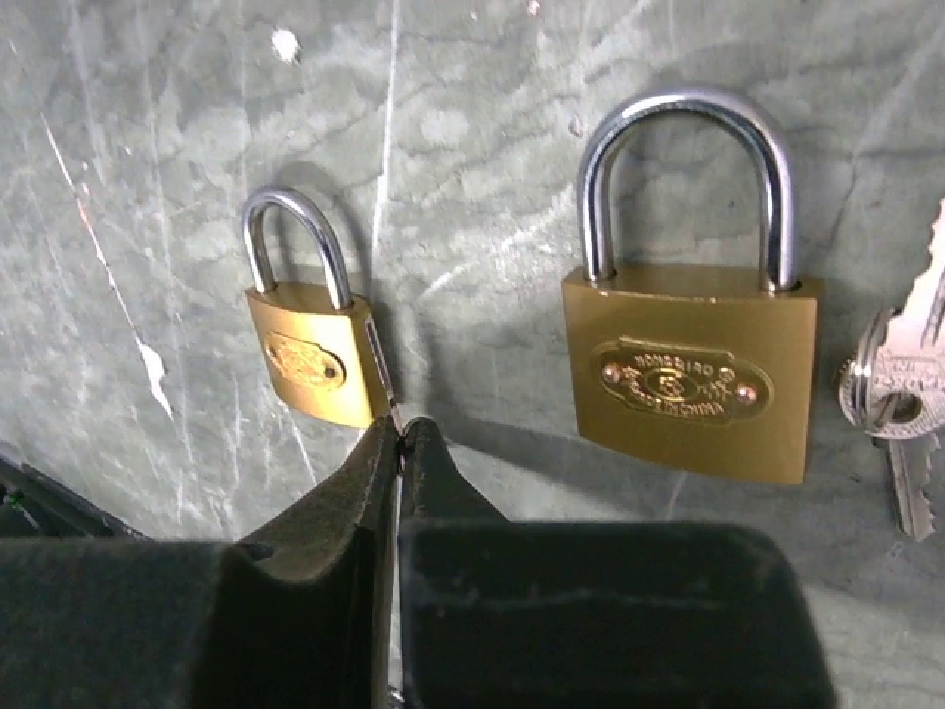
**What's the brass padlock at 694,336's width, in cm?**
3.4

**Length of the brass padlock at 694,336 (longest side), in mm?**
57

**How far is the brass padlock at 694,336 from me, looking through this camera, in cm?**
9.2

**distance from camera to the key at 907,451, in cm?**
9.2

